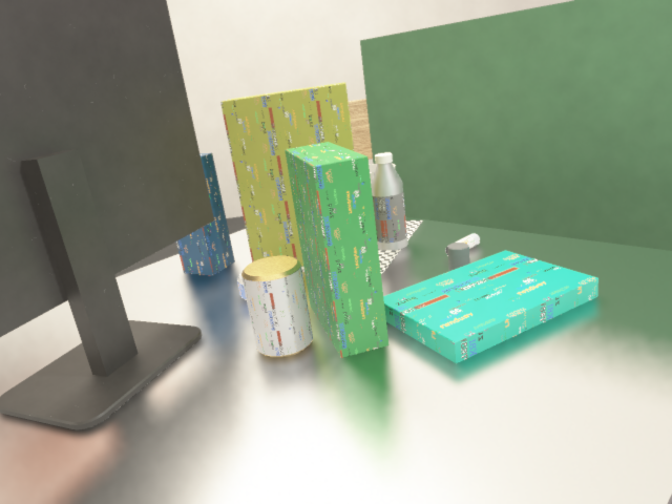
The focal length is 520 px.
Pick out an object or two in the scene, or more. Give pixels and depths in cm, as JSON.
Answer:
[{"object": "bottle", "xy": [389, 205], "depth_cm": 91.6}, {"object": "box", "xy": [486, 302], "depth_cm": 65.3}, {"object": "cylinder", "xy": [458, 255], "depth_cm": 78.7}]

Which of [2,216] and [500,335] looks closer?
[2,216]

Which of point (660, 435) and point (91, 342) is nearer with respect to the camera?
point (660, 435)

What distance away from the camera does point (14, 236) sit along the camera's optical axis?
0.549 m

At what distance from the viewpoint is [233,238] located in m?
1.150

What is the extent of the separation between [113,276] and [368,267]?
316mm

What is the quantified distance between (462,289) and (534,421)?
9.44 inches

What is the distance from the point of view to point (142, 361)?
25.97 inches

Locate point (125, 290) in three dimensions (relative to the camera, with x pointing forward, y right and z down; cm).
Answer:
(93.7, -38.2, 6.9)

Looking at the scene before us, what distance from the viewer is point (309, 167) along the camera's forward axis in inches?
22.34

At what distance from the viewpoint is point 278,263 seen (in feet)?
2.114

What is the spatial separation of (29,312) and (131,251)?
164mm

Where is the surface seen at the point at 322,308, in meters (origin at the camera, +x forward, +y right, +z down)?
(0.673, -0.017, 0.072)

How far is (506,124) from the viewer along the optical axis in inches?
47.15

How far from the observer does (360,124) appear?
2.552m

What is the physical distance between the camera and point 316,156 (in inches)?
23.73

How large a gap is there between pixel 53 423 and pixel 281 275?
0.299m

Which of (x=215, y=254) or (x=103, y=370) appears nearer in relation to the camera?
(x=103, y=370)
